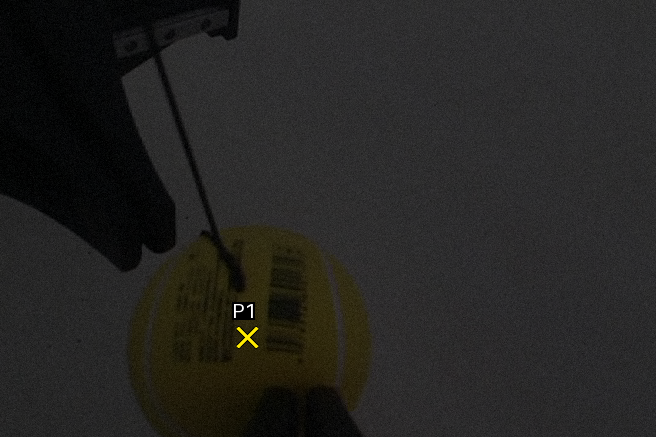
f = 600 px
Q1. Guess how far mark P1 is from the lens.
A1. around 11.7 centimeters

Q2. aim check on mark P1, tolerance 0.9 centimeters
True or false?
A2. false

